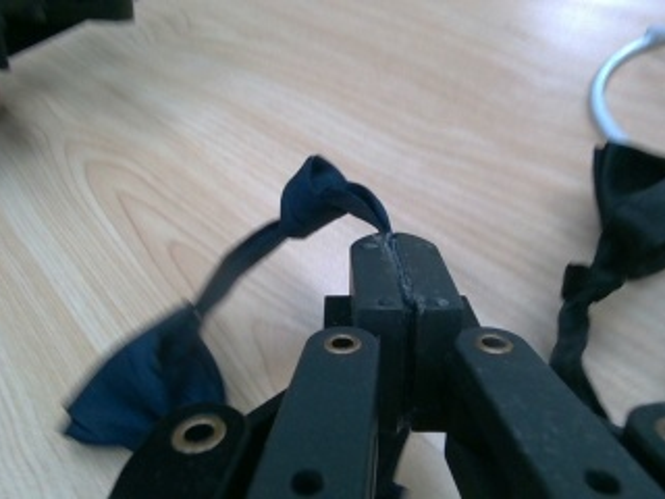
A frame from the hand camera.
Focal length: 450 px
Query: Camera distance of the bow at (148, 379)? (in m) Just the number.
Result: 0.128
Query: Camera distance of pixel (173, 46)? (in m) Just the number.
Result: 0.312
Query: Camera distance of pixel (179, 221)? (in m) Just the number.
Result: 0.203
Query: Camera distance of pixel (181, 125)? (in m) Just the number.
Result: 0.250
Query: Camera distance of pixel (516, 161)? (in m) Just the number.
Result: 0.190
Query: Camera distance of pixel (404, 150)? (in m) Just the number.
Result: 0.207
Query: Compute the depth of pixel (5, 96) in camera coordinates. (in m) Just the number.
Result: 0.309
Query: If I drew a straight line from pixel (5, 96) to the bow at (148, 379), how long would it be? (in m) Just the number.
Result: 0.281
